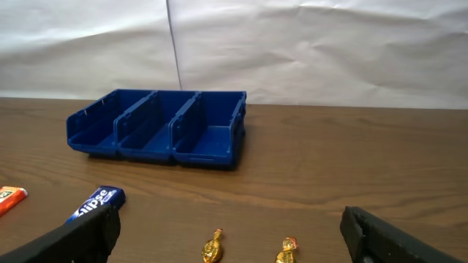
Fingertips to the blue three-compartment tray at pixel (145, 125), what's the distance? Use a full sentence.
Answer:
The blue three-compartment tray at pixel (145, 125) sits 40.3 centimetres from the gripper's fingertips.
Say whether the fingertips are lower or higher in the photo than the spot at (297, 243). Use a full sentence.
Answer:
The fingertips are higher in the photo.
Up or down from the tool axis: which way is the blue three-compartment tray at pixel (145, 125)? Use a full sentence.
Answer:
To aim directly at the blue three-compartment tray at pixel (145, 125), the end effector must shift, in its own frame, down.
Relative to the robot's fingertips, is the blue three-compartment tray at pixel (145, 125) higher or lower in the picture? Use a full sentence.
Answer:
In the picture, the blue three-compartment tray at pixel (145, 125) appears higher than the robot's fingertips.
